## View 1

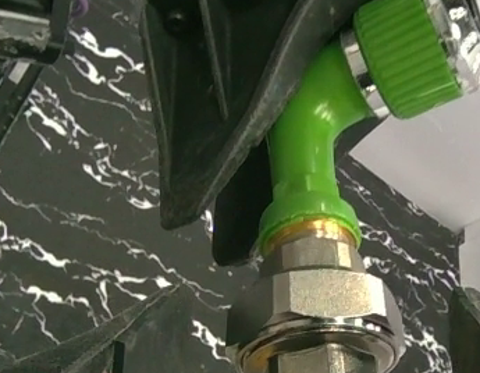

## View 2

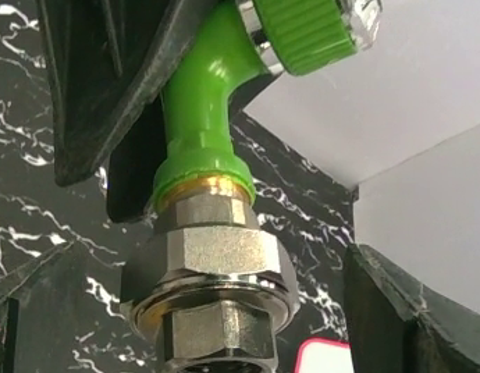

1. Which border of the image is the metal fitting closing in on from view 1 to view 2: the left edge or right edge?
left edge
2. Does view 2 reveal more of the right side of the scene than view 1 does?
yes
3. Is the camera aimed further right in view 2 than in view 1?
yes
